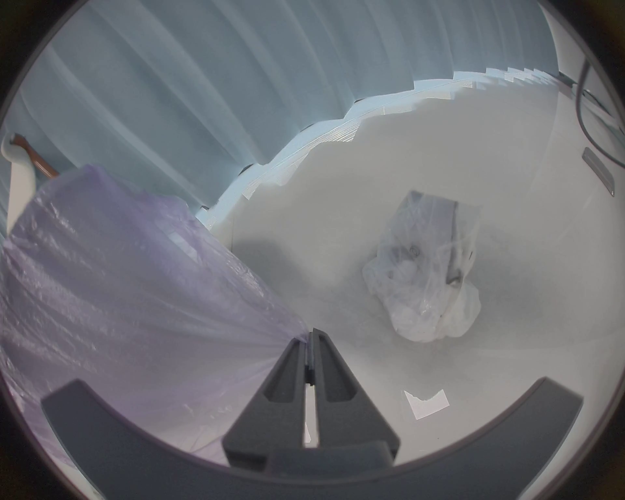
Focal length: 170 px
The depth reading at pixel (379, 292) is 14.4 centimeters.
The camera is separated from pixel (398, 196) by 21.7 centimeters.
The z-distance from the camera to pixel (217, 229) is 44.6 centimeters.
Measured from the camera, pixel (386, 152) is 27.0 centimeters away.
